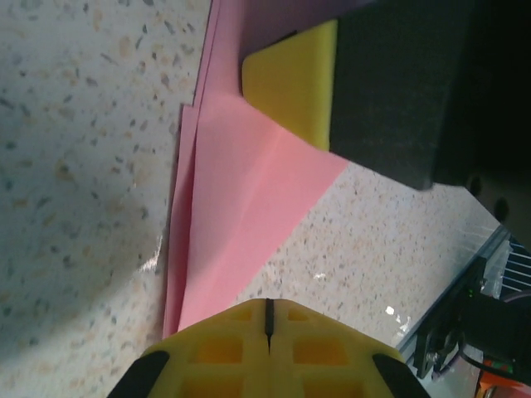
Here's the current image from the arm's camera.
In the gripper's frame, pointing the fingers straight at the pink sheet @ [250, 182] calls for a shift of 1 cm to the left and 2 cm up.
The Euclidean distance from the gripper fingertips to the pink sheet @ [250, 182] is 5 cm.
